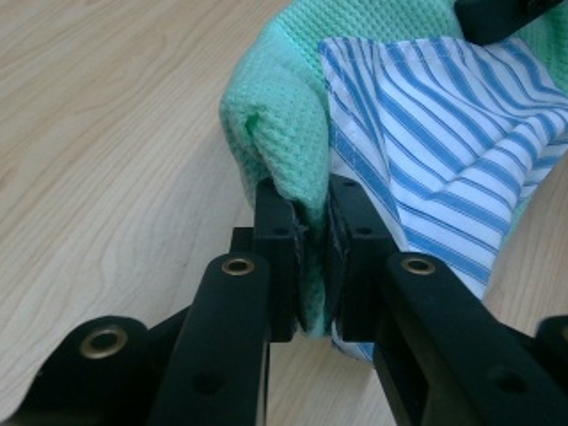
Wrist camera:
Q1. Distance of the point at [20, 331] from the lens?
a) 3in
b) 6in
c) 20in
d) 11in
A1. b

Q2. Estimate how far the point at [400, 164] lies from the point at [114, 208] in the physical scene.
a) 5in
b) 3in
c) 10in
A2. a

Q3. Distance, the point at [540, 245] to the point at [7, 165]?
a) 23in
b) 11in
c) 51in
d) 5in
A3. b

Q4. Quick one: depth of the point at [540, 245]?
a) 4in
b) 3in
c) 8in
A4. c

